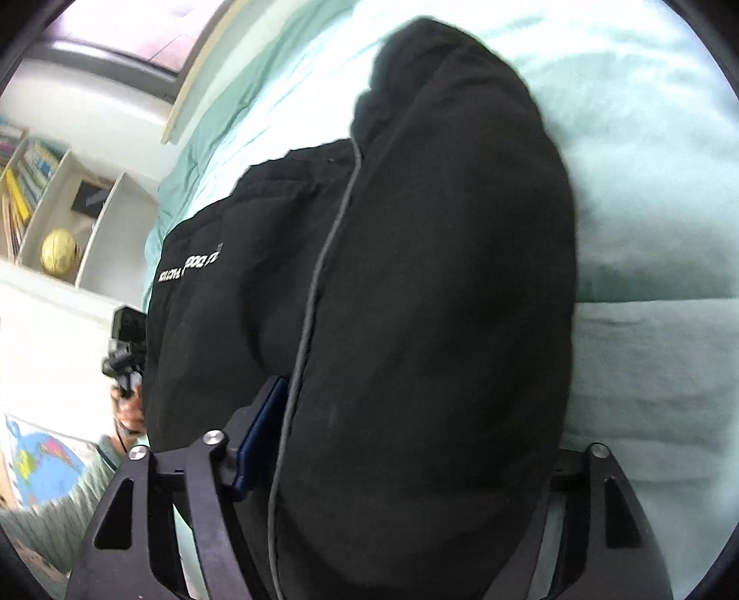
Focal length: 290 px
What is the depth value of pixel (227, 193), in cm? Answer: 41.2 centimetres.
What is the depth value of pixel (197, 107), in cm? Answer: Maybe 59.1 centimetres.
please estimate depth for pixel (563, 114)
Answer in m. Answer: I'd estimate 0.079 metres.
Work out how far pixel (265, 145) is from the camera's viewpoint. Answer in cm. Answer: Maybe 33.9 centimetres.
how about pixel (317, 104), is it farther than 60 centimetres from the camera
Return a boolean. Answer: false
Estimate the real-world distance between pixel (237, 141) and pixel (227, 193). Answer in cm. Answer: Somewhere around 17.9 centimetres.
